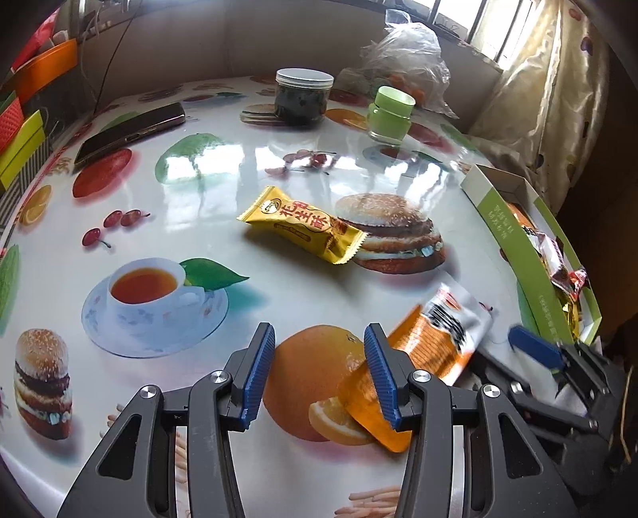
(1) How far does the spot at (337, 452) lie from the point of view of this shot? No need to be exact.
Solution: Roughly 101 millimetres from the viewpoint.
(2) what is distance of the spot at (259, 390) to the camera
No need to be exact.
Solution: 83 millimetres from the camera.
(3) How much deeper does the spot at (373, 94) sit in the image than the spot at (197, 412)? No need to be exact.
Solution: 315 millimetres.
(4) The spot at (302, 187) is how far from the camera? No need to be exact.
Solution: 195 millimetres.
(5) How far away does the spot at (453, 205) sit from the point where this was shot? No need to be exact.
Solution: It's about 226 millimetres away.
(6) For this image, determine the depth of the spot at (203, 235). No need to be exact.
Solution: The spot at (203, 235) sits about 155 millimetres away.
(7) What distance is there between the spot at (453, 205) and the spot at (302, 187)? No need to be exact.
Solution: I'd say 160 millimetres.
